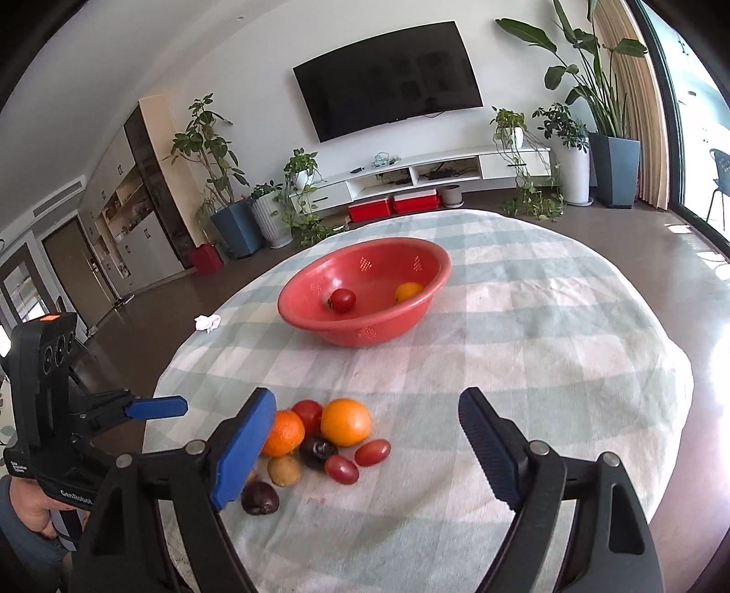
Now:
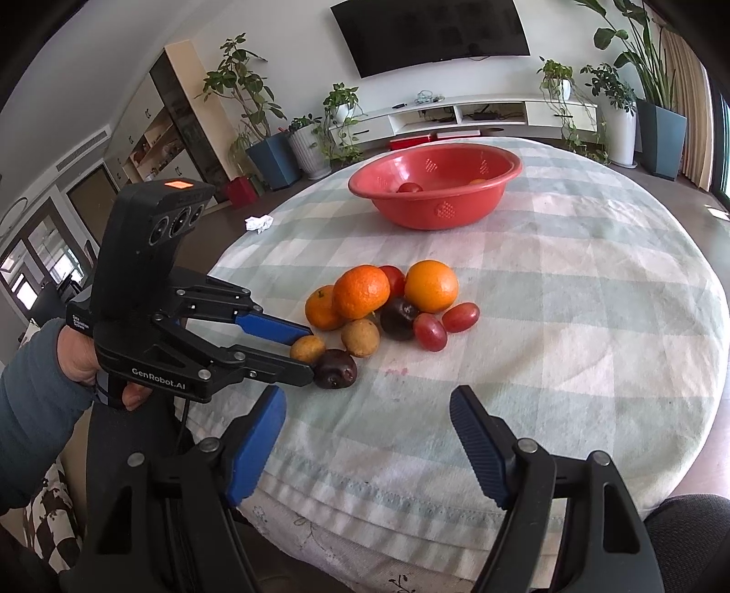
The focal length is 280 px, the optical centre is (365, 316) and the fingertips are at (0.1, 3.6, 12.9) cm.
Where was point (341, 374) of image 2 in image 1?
[263, 507]
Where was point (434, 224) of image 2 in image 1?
[360, 343]
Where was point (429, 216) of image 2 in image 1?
[353, 338]
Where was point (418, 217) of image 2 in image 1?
[343, 339]
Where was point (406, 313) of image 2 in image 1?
[320, 452]
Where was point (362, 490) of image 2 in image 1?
out of view
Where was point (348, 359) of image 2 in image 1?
[271, 492]
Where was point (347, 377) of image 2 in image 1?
[269, 510]
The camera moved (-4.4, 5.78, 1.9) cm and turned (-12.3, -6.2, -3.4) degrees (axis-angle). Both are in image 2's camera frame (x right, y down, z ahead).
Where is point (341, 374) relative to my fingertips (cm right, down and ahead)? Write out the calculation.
In image 1: (263, 507)
Lens distortion: too large to triangulate
Depth by eye ≈ 17.4 cm
Right of the camera = (x − centre x) × depth / focal length = (341 − 365) × 17.4 / 280 = -1.5 cm
Down from the camera = (y − centre y) × depth / focal length = (374 − 316) × 17.4 / 280 = 3.6 cm
Offset = (right, down, depth) − fingertips = (-1.5, 3.6, 17.4) − (0.1, 3.6, 12.9) = (-1.6, 0.0, 4.5) cm
Is that point where the fingertips would close? no
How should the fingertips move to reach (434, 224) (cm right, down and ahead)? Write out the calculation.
In image 1: (360, 343)
Lens distortion: too large to triangulate
Depth by eye ≈ 25.7 cm
Right of the camera ≈ 6.7 cm
Down from the camera ≈ -9.0 cm
Offset = (right, down, depth) − fingertips = (6.7, -9.0, 25.7) − (0.1, 3.6, 12.9) = (6.6, -12.6, 12.8) cm
Is that point where the fingertips would close? no
